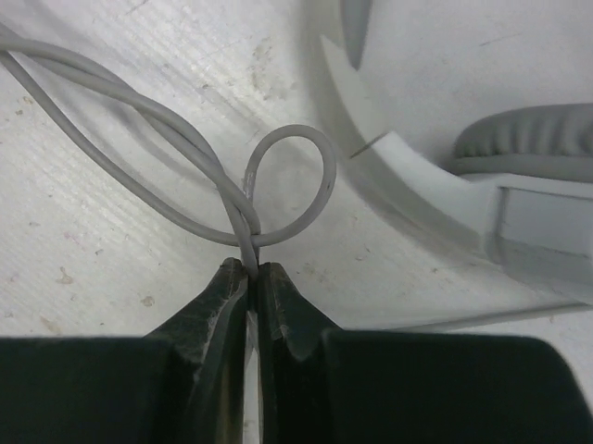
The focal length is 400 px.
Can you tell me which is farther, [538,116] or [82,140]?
[82,140]

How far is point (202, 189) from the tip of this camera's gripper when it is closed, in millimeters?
45

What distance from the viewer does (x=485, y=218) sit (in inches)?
4.71

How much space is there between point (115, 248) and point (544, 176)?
0.514 feet

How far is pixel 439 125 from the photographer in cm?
17.9

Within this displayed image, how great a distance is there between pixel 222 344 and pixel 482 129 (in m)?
0.107

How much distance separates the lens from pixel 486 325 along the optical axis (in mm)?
200

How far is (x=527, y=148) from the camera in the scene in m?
0.119

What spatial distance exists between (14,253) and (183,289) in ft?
0.244

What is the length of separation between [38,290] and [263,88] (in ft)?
0.431

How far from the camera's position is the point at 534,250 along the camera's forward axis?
11.7 centimetres

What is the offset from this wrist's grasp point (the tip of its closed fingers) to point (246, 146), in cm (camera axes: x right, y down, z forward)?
(-0.4, -5.0, 2.0)

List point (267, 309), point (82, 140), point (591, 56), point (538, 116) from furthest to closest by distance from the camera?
point (591, 56)
point (82, 140)
point (538, 116)
point (267, 309)

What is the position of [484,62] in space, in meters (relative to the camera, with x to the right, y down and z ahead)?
(0.079, -0.068, 0.177)

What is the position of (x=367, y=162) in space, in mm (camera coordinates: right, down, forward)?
(23, -19, 134)

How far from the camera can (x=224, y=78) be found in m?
0.162

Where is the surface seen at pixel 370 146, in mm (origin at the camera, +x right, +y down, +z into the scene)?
(22, -23, 126)

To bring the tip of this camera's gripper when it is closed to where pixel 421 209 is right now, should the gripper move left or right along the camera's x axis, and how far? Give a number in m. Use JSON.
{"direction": "right", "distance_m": 0.056}

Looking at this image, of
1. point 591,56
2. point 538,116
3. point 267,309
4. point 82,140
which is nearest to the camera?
point 267,309

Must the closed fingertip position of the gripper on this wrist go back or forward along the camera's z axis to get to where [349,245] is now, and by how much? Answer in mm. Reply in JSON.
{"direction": "forward", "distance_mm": 35}

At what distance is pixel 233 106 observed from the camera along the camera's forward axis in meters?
0.165

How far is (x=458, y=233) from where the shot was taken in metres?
0.130

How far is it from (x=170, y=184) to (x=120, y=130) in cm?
3.0

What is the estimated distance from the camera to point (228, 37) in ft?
0.524

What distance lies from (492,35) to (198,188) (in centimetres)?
14.0

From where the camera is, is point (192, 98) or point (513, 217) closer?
point (513, 217)
